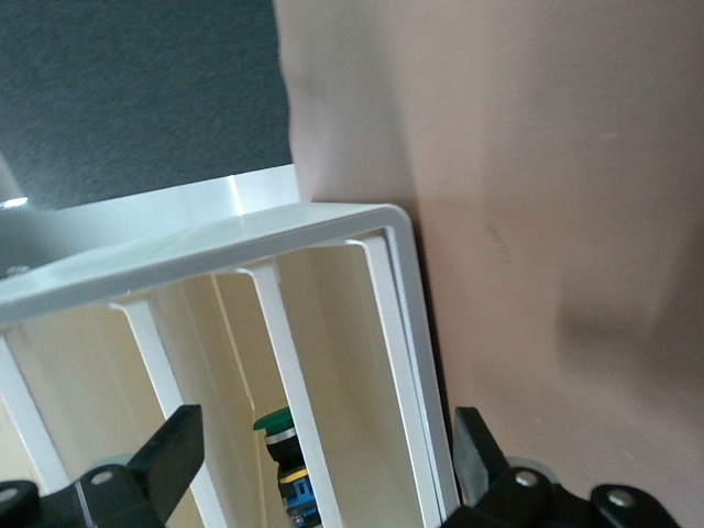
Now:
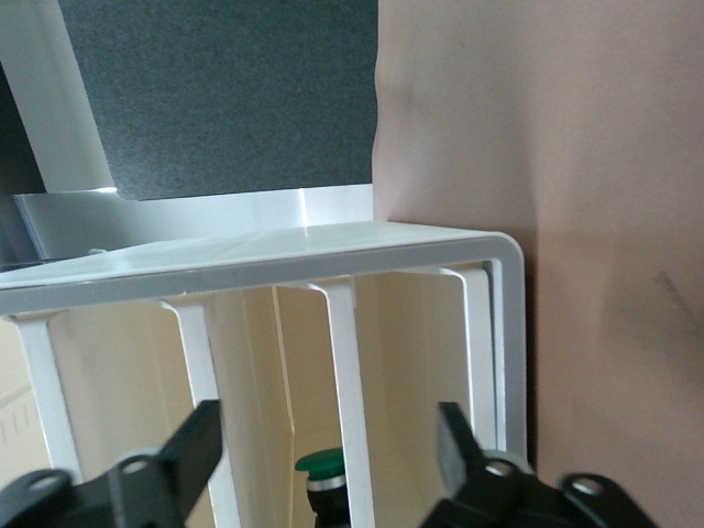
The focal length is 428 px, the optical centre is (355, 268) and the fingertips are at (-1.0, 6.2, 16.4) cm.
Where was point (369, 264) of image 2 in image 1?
[286, 244]
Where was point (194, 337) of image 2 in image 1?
[143, 329]
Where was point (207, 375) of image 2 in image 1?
[161, 361]
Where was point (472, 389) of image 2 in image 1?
[388, 342]
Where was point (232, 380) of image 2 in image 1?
[184, 360]
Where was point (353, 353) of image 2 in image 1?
[283, 320]
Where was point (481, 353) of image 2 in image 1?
[389, 308]
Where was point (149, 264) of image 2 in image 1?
[88, 272]
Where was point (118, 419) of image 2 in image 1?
[85, 416]
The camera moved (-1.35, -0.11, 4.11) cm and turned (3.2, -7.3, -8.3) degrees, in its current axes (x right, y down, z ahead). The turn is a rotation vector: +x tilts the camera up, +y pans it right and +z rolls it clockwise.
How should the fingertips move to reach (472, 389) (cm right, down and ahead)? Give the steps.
Same point in image 1: (388, 342)
Lens distortion: small
Without the rotation = (388, 342) rotated by (-3.2, 7.3, 8.3) degrees = (431, 376)
Disparity in x = 431 - 472 = -41 px
Pixels from centre = 431 - 355 = 76 px
Depth = (focal length · move right - pixels from centre · move ahead) / disparity = (428 · (-1.35) - 76 · 4.11) / (-41) = (-577.8 - 312.36) / (-41) = -890.16 / (-41) = 21.7 cm
Right of the camera = (x - centre x) · depth / focal length = (472 - 355) · 21.7 / 428 = 5.9 cm
Down from the camera = (y - centre y) · depth / focal length = (389 - 268) · 21.7 / 428 = 6.1 cm
Offset = (right, down, depth) - fingertips = (5.9, 6.1, 21.7) - (-1.0, 6.2, 16.4) = (6.9, -0.1, 5.3) cm
Between the fingers? no
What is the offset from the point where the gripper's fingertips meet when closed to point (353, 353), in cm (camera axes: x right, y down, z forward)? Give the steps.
Same point in image 1: (283, 320)
Lens distortion: small
Without the rotation = (283, 320) rotated by (-3.2, 7.3, 8.3) degrees = (329, 336)
Disparity in x = 329 - 353 = -24 px
Pixels from centre = 329 - 355 = -26 px
Depth = (focal length · move right - pixels from centre · move ahead) / disparity = (428 · (-1.35) - (-26) · 4.11) / (-24) = (-577.8 - (-106.86)) / (-24) = -470.94 / (-24) = 19.6 cm
Right of the camera = (x - centre x) · depth / focal length = (353 - 355) · 19.6 / 428 = -0.1 cm
Down from the camera = (y - centre y) · depth / focal length = (353 - 268) · 19.6 / 428 = 3.9 cm
Offset = (right, down, depth) - fingertips = (-0.1, 3.9, 19.6) - (-1.0, 6.2, 16.4) = (0.9, -2.3, 3.2) cm
Between the fingers? no
